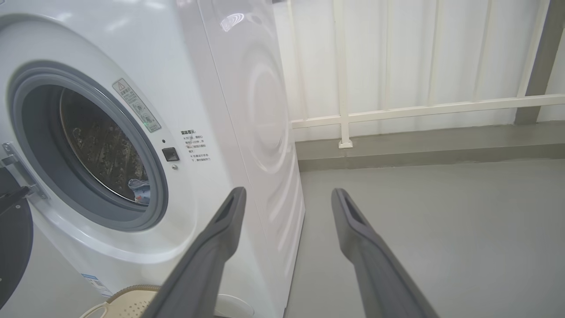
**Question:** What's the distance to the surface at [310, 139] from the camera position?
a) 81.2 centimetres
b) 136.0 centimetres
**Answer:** b

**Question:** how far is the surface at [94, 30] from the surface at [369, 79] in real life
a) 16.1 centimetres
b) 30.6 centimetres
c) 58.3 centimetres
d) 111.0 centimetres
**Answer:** d

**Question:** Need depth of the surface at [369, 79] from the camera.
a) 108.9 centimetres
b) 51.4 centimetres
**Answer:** a

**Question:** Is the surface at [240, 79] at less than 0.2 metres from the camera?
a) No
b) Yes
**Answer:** a

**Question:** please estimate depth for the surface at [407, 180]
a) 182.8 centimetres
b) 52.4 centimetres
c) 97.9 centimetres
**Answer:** c

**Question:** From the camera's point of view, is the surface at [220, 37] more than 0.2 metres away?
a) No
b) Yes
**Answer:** b

